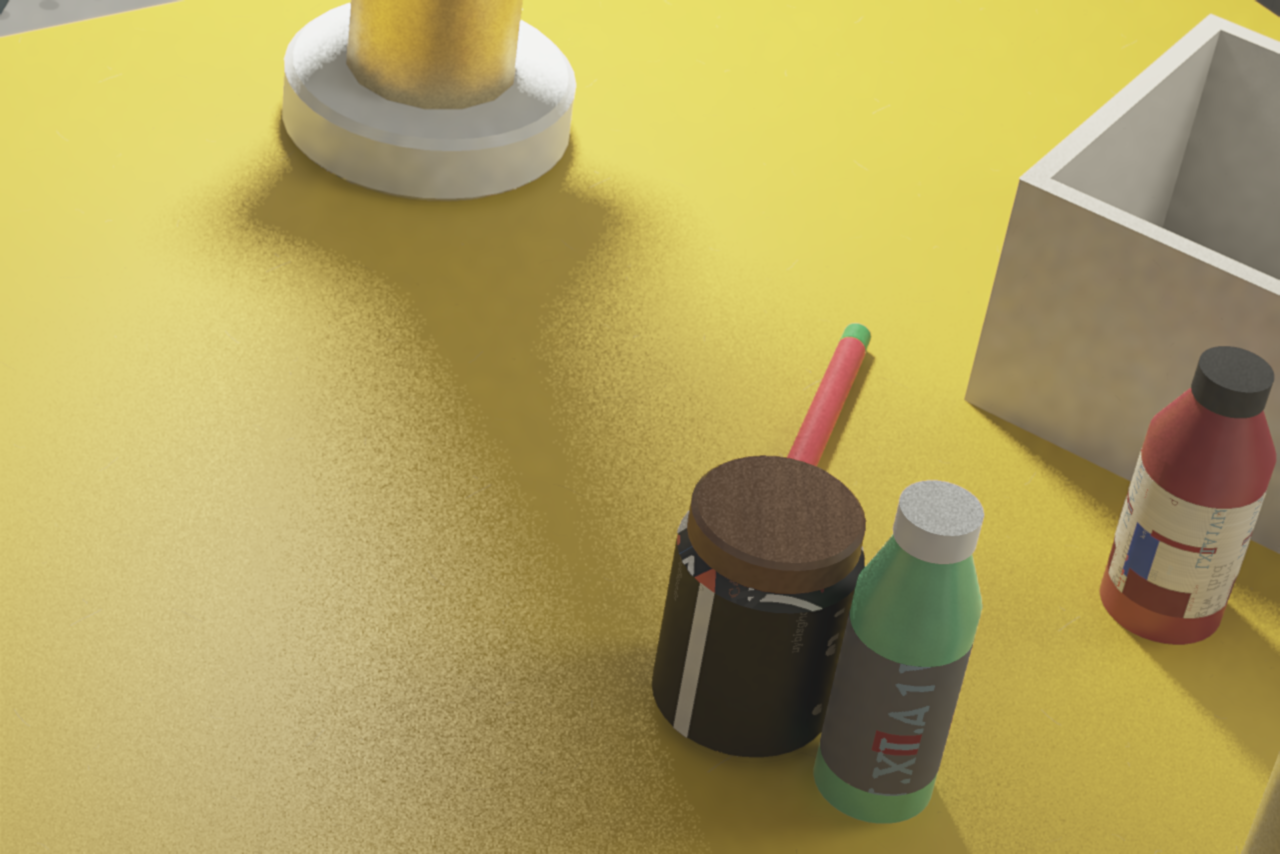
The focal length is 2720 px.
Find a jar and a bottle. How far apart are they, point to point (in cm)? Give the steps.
Jar: at (758, 605), depth ≈ 98.1 cm
Bottle: at (1193, 502), depth ≈ 107.3 cm
Offset in the image plane ≈ 17.9 cm
Depth offset = 107.3 - 98.1 = 9.2 cm
Straight-line distance = √(offset in the image plane² + depth offset²) = √(17.9² + 9.2²) = 20.1 cm
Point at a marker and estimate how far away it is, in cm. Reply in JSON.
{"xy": [831, 394], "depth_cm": 120.1}
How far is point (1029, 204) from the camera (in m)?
1.16
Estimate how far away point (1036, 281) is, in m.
1.18
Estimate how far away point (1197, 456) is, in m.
1.06
